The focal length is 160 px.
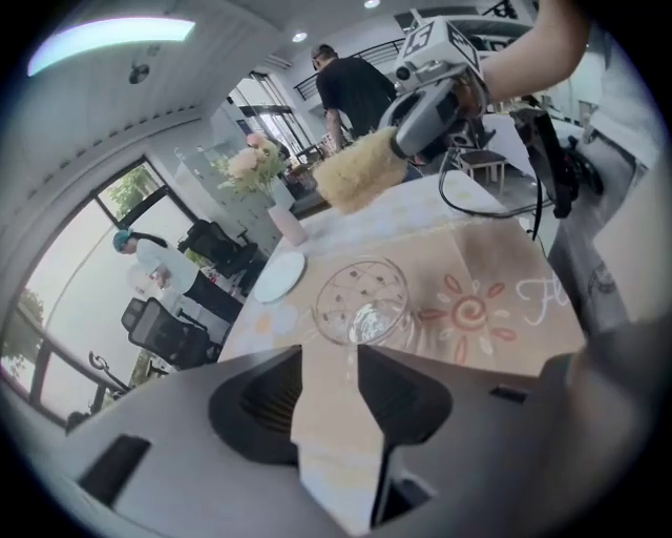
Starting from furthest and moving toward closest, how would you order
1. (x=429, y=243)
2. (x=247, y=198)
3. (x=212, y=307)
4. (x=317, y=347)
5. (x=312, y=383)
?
(x=247, y=198), (x=212, y=307), (x=429, y=243), (x=317, y=347), (x=312, y=383)

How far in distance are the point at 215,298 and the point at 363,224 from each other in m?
1.559

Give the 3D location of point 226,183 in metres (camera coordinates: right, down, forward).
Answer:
(-0.306, -0.244, 0.371)

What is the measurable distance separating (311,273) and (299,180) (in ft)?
10.190

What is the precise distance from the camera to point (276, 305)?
31.5 cm

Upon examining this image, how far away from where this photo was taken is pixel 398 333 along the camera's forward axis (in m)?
0.174

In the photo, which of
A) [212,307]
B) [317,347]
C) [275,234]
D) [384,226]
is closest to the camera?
[317,347]

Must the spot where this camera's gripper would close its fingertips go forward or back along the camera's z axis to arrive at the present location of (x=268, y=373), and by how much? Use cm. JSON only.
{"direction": "back", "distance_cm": 4.8}

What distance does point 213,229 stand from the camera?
1.831 metres

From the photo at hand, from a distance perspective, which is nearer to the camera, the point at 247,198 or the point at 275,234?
the point at 247,198

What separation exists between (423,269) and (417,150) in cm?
15.7

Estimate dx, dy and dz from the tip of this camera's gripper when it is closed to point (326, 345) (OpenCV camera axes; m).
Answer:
(-0.018, 0.054, 0.098)

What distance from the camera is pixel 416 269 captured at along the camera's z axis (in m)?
0.219

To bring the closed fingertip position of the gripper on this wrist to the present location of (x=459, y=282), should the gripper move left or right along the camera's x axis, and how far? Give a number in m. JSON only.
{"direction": "right", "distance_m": 0.155}

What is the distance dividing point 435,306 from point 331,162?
0.196 meters

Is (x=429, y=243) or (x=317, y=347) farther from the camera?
(x=429, y=243)

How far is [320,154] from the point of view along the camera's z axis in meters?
3.083

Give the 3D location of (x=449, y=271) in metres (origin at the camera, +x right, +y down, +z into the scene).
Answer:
(0.160, 0.005, 0.189)

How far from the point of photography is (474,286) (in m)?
0.159

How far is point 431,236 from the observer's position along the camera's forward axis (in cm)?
24.2

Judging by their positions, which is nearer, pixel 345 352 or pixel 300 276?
pixel 345 352

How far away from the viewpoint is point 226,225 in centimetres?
191.9

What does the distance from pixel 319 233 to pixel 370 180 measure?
314 mm

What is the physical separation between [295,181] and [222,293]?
8.340 ft

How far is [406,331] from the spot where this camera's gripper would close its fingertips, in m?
0.102

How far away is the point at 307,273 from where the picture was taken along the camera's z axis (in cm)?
33.7

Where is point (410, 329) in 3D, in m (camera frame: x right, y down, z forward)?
(0.091, 0.073, 0.171)
